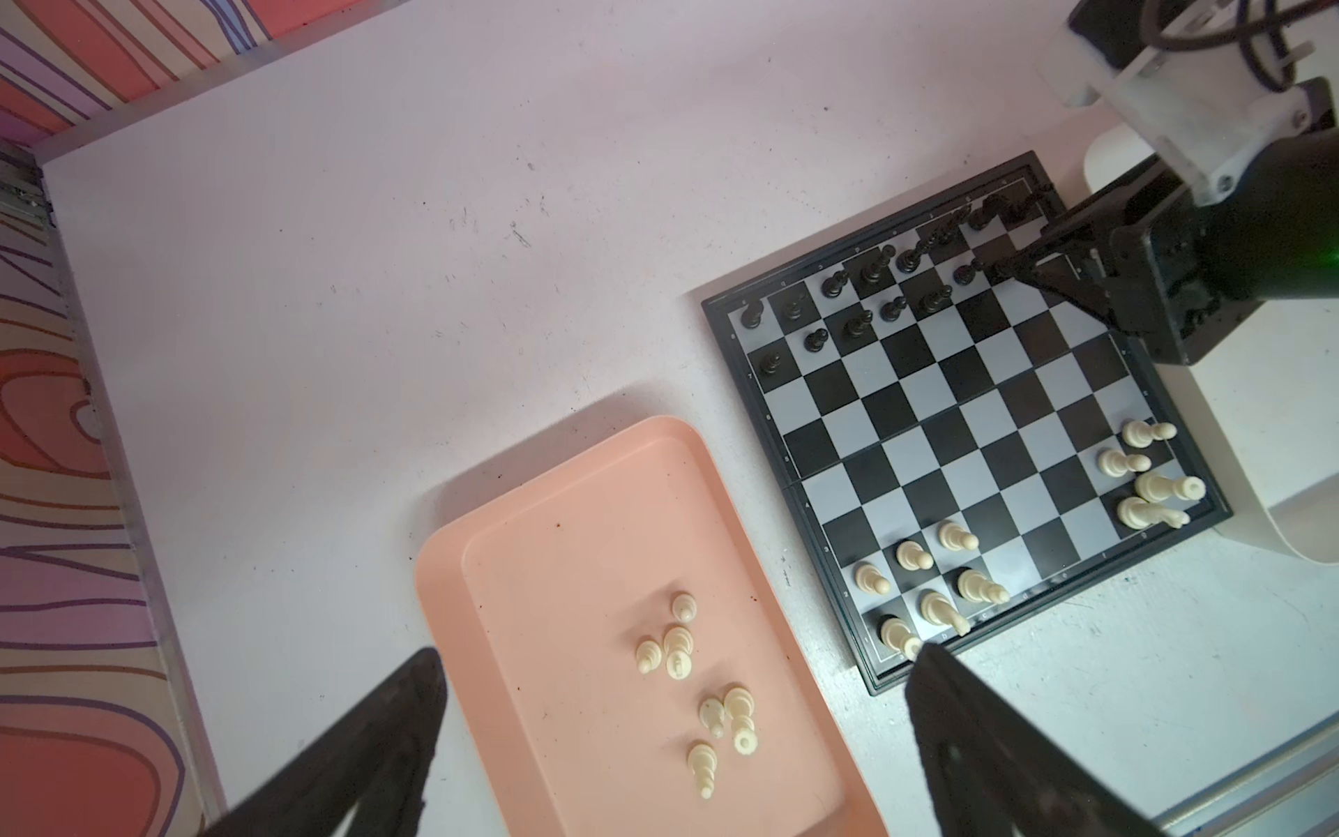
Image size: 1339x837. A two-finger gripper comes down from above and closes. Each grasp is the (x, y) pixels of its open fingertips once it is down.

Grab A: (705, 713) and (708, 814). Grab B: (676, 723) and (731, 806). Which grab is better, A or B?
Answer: B

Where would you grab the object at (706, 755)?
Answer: [[674, 757], [732, 765]]

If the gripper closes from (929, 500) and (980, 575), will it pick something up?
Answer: No

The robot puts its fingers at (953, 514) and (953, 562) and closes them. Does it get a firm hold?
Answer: Yes

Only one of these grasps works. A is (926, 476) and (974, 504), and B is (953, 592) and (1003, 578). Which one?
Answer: B

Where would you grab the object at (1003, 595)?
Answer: [[968, 610], [984, 563]]

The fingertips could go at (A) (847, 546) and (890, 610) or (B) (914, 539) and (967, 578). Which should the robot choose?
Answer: A

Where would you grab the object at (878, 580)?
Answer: [[844, 563], [893, 594]]

